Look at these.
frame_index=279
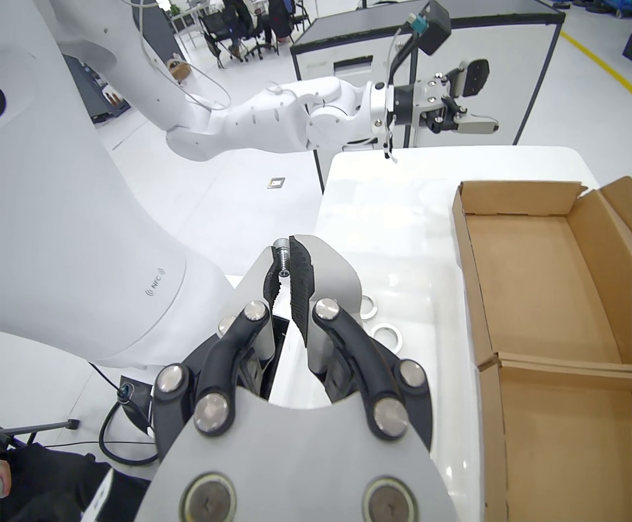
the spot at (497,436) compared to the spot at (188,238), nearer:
the spot at (497,436)
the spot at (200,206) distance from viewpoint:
185 cm
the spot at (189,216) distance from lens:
181 cm
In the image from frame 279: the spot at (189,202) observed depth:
192 cm
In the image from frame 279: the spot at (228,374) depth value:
7 cm
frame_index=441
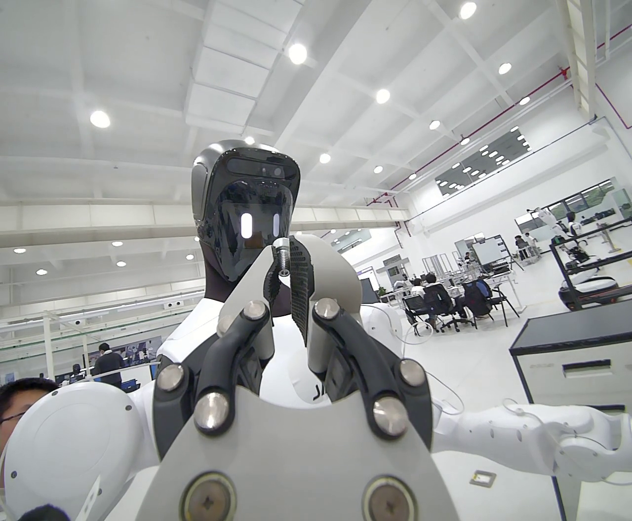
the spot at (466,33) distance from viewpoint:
355 cm
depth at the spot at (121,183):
445 cm
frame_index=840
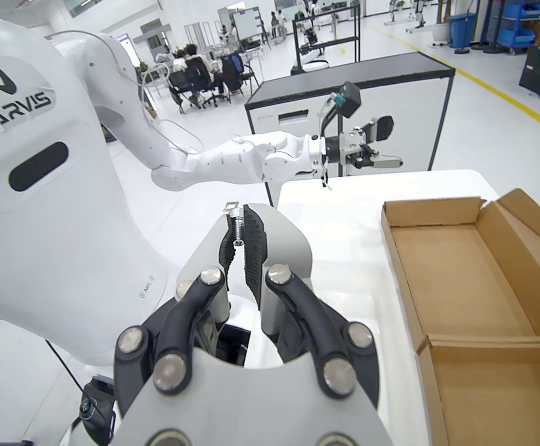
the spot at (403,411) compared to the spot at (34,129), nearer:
the spot at (34,129)
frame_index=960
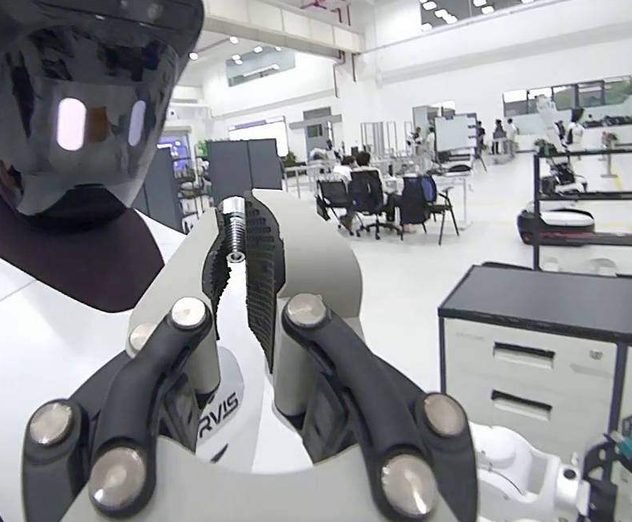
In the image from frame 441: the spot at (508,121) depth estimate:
570 cm
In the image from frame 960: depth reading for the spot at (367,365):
8 cm
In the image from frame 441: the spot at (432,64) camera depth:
400 cm
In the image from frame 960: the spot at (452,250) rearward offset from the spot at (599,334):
347 cm
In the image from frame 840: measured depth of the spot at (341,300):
46 cm
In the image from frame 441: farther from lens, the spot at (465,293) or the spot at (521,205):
the spot at (521,205)
